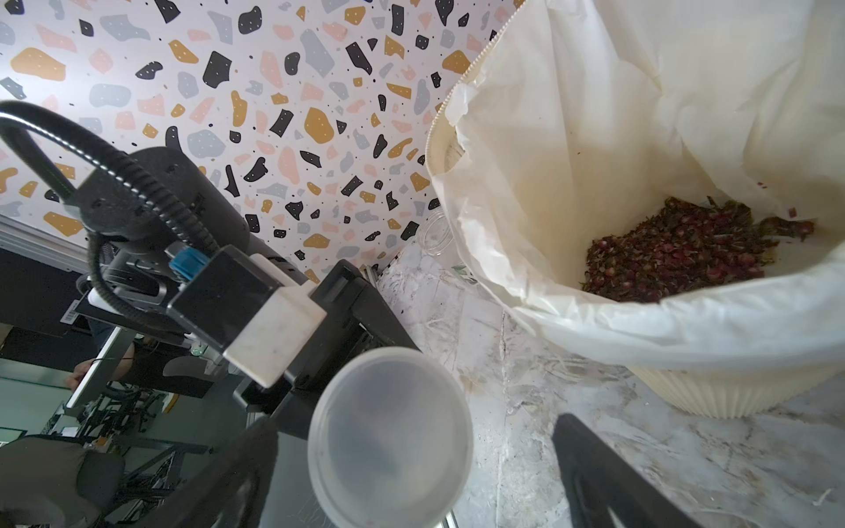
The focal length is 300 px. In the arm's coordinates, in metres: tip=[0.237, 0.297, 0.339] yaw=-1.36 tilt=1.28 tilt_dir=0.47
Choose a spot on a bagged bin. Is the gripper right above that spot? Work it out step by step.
Bagged bin: at (731, 394)
Where the gripper would land: (640, 506)
Offset right in the picture ≈ 0.096 m
Offset up in the picture ≈ 0.047 m
Picture right, in the arm's axes = (cos(yaw), sin(yaw)) = (cos(-1.36), sin(-1.36)) = (0.209, -0.978)
Picture up, in the arm's axes = (-sin(yaw), cos(yaw)) = (0.978, 0.209)
Move = offset right × picture right + offset up × picture up = 0.096 × (0.209, -0.978) + 0.047 × (0.978, 0.209) = (0.066, -0.084) m
Goal = tip + move = (0.237, 0.297) + (0.066, -0.084) = (0.303, 0.213) m
Length of the move = √(0.066² + (-0.084)²) = 0.107 m
Lined up (within 0.02 m)? 0.107 ≥ 0.02, so no
